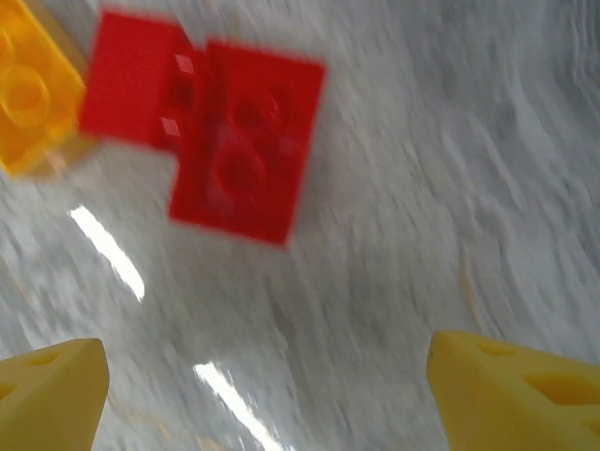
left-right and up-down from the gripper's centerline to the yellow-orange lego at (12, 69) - Left: 0.068 m, up: 0.056 m
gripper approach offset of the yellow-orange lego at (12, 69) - 0.044 m
